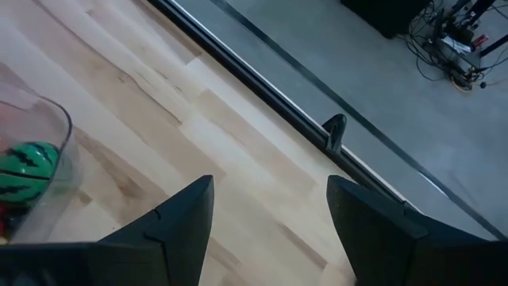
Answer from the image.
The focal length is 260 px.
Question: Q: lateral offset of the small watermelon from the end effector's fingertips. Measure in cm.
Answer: 21.4 cm left

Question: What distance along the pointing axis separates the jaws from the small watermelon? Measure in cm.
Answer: roughly 11.5 cm

